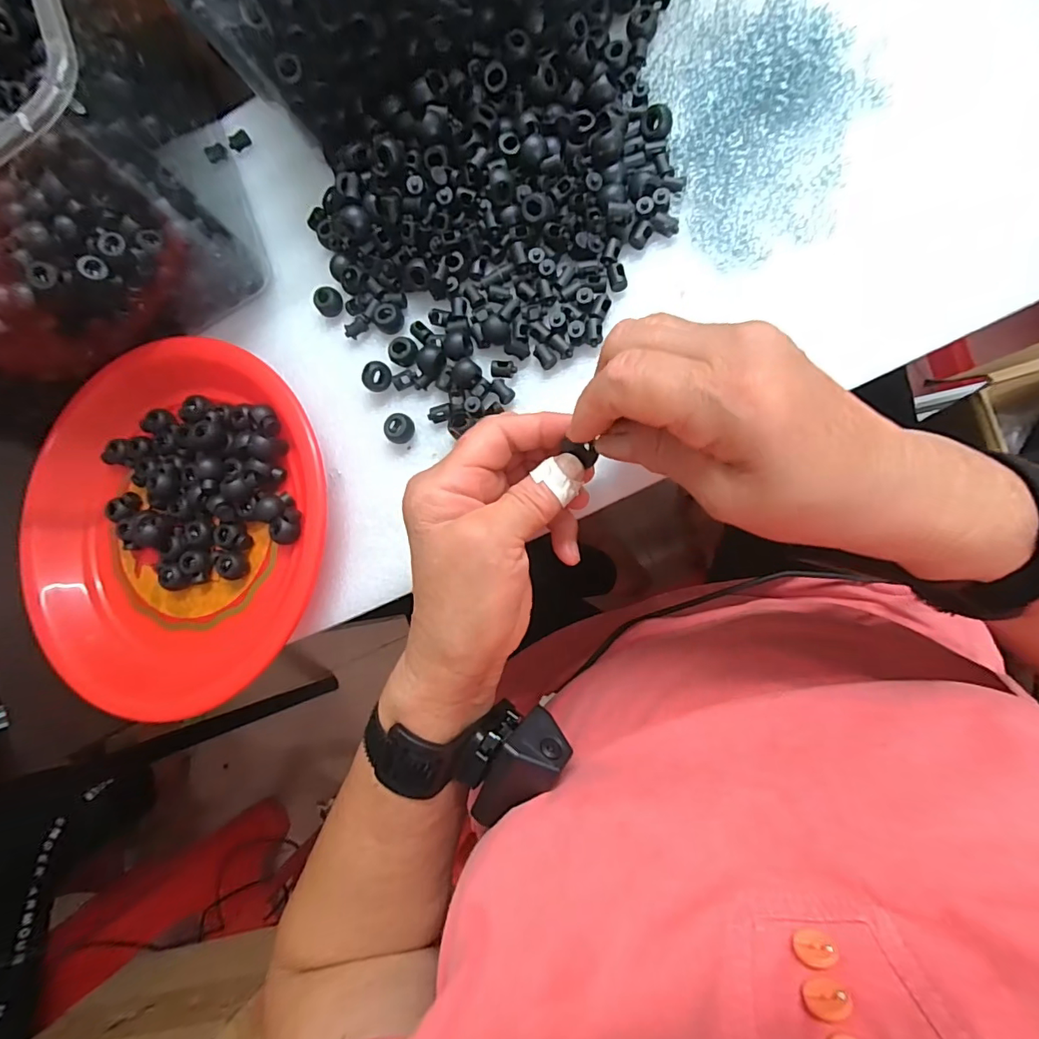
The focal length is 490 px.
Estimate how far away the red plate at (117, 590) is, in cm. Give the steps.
Opposite edges: (170, 338), (167, 724)
Real size ≈ 24.0 cm
Size in pixels = √((170 - 167)² + (724 - 338)²) = 386 px
Distance = focal length · real size / size in pixels = 490 · 24.0 / 386 = 30.5 cm
